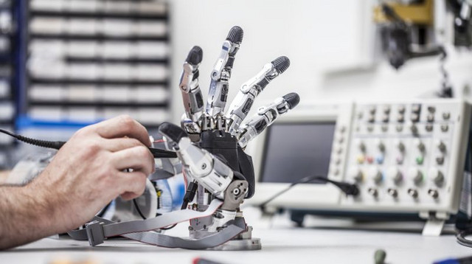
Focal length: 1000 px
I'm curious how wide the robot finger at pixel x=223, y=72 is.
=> 1.9 centimeters
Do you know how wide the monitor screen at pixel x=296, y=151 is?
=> Best guess: 12.2 centimeters.
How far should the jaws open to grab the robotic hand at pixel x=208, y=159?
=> About 11.3 centimeters across.
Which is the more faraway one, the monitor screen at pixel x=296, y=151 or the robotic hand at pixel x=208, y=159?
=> My answer is the monitor screen.
